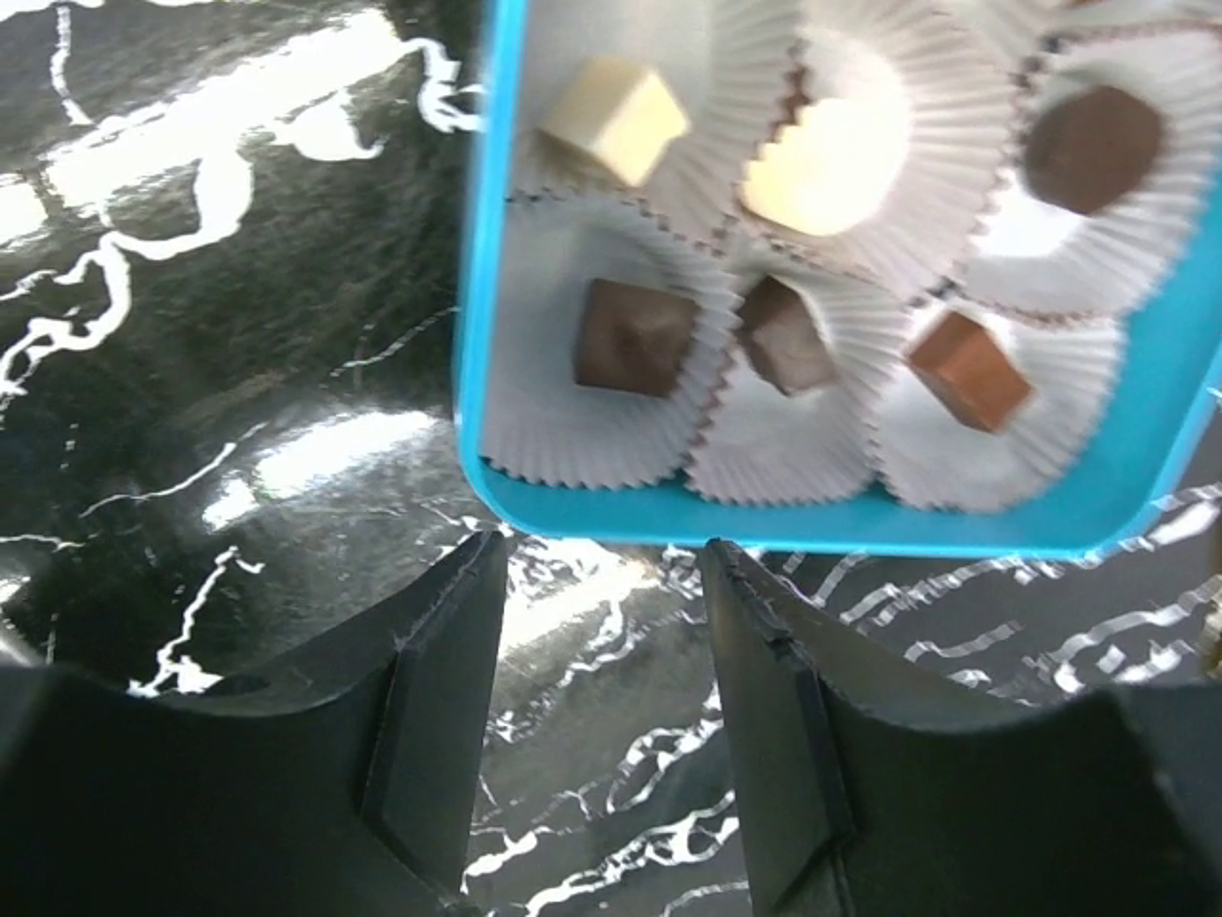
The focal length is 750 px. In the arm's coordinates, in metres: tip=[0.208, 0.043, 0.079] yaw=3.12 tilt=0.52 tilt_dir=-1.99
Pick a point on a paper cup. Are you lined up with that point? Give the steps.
Paper cup: pixel (554, 430)
Spot straight below the gripper: (580, 505)
Offset right in the image ≈ -0.002 m
Offset up in the image ≈ 0.009 m
Image right, in the arm's axes = (cos(yaw), sin(yaw)) = (cos(3.12), sin(3.12)) = (-1.000, 0.022)
Image up, in the arm's axes = (-sin(yaw), cos(yaw)) = (-0.022, -1.000)
Move = offset right · image right + offset up · image up = -0.002 · (-1.000, 0.022) + 0.009 · (-0.022, -1.000) = (0.002, -0.009) m
Goal = tip + move = (0.208, 0.043) + (0.002, -0.009) = (0.210, 0.034) m
Distance to move = √(0.002² + (-0.009)²) = 0.009 m
Lined up (within 0.02 m)? 0.009 < 0.02, so yes
